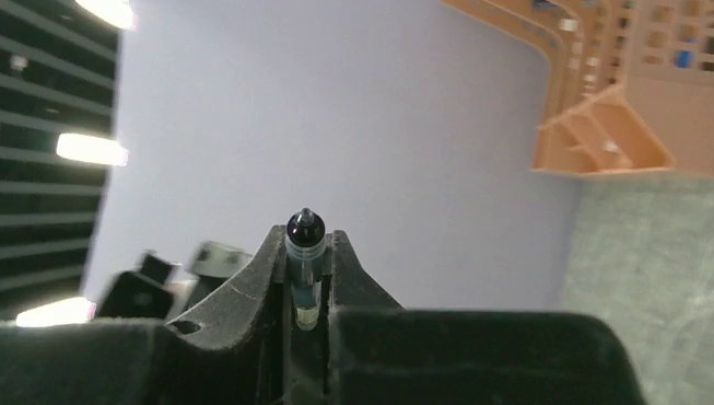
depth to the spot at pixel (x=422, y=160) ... 80.7 centimeters.
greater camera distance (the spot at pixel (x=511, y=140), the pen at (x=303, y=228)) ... The spot at pixel (x=511, y=140).
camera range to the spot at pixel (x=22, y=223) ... 255.5 centimeters.
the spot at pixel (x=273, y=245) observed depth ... 12.6 centimeters.
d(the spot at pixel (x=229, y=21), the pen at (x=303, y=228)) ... 81.7 centimeters.
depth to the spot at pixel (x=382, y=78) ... 80.5 centimeters.
